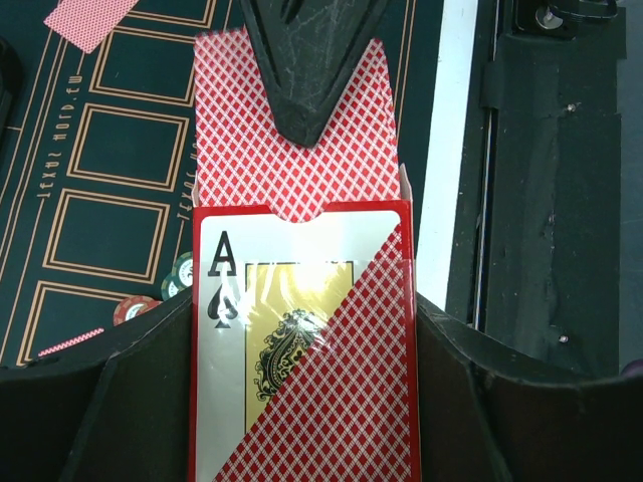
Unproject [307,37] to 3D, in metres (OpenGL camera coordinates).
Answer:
(-0.003, 0.059, -0.112)

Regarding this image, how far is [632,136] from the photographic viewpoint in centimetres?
41.6

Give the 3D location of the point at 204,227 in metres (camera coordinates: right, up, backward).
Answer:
(-0.034, 0.005, -0.117)

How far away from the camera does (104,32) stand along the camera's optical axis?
0.412 meters

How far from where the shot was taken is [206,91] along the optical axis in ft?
0.432

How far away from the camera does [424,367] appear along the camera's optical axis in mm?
98

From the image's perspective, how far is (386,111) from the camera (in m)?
0.129

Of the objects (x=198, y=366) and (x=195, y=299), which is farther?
(x=195, y=299)

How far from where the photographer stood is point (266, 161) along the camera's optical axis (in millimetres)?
124

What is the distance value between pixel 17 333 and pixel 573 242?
0.544 m

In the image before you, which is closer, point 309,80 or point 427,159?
point 309,80

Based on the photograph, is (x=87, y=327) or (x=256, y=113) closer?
(x=256, y=113)

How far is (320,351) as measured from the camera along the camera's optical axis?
107 mm

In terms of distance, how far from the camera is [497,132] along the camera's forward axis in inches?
16.29

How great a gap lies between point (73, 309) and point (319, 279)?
34.8 cm

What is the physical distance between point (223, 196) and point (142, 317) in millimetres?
42

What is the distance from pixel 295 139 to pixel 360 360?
2.86 inches
